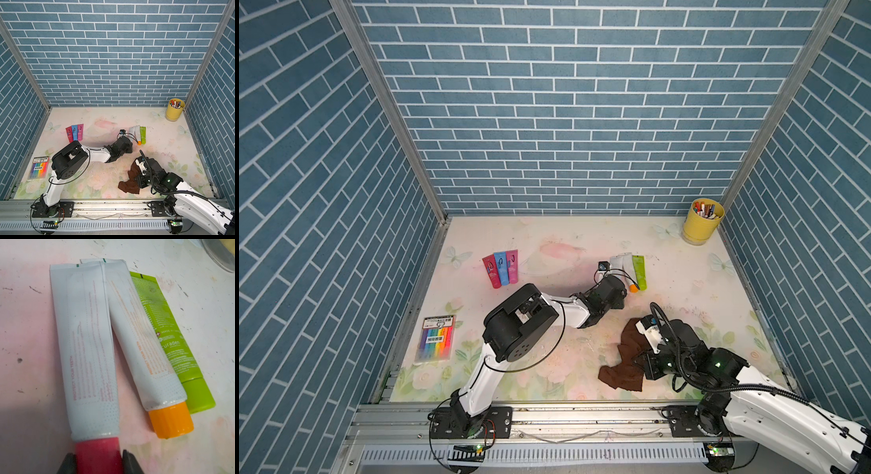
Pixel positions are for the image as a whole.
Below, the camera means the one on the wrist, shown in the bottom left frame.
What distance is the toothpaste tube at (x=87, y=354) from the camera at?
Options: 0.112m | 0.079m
0.112m

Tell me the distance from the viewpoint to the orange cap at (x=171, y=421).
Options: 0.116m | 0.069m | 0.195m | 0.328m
0.116m

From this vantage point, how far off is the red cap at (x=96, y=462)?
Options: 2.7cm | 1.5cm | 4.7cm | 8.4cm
8.4cm

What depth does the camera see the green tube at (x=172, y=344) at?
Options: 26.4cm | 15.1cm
15.1cm

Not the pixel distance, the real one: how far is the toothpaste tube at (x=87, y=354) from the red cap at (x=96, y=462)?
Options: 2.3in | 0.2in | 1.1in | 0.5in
2.3in

